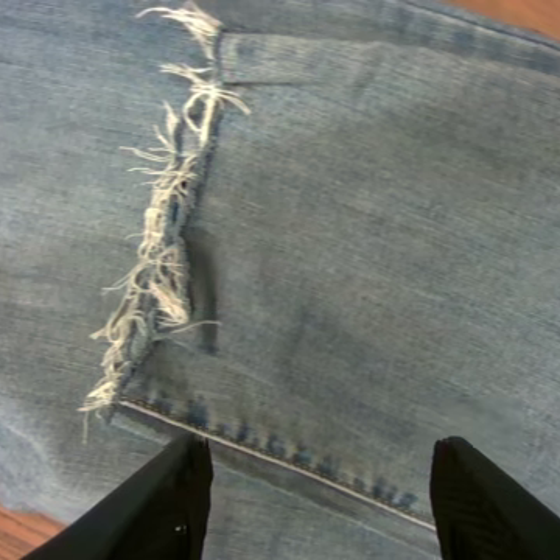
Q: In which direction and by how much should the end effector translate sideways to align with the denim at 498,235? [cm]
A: Looks like 7.0 centimeters right.
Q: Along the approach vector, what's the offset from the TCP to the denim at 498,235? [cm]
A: Around 11.5 centimeters to go.
